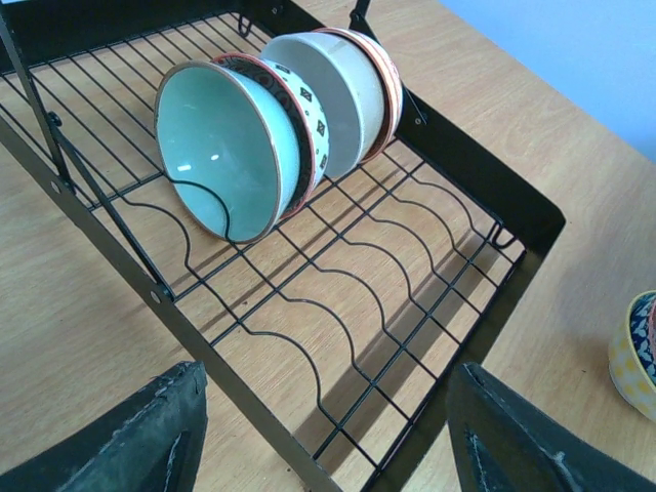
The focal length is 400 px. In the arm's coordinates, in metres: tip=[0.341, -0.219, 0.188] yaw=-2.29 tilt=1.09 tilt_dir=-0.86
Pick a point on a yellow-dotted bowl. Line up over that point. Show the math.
Yellow-dotted bowl: pixel (629, 376)
Going straight down, the gripper lands at: (248, 466)
Gap right in the image ~ 0.272 m
Gap up in the image ~ 0.066 m
Image right, in the arm's axes = (cos(yaw), sin(yaw)) = (cos(-2.29), sin(-2.29)) = (-0.659, -0.752)
Image up, in the arm's axes = (-sin(yaw), cos(yaw)) = (0.752, -0.659)
Move = gap right * image right + gap up * image up = 0.272 * (-0.659, -0.752) + 0.066 * (0.752, -0.659) = (-0.130, -0.248) m
Target = tip + move = (0.341, -0.219) + (-0.130, -0.248) = (0.211, -0.467) m
Distance to move = sqrt((-0.130)**2 + (-0.248)**2) = 0.280 m
Already lined up (within 0.02 m)? 0.280 >= 0.02, so no
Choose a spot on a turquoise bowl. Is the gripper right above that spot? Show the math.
Turquoise bowl: pixel (223, 132)
Going straight down, the gripper lands at: (248, 466)
Gap right in the image ~ -0.051 m
Gap up in the image ~ 0.210 m
Image right, in the arm's axes = (cos(yaw), sin(yaw)) = (cos(-2.29), sin(-2.29)) = (-0.659, -0.752)
Image up, in the arm's axes = (-sin(yaw), cos(yaw)) = (0.752, -0.659)
Move = gap right * image right + gap up * image up = -0.051 * (-0.659, -0.752) + 0.210 * (0.752, -0.659) = (0.192, -0.100) m
Target = tip + move = (0.341, -0.219) + (0.192, -0.100) = (0.533, -0.319) m
Distance to move = sqrt(0.192**2 + (-0.100)**2) = 0.216 m
Lined up (within 0.02 m)? 0.216 >= 0.02, so no
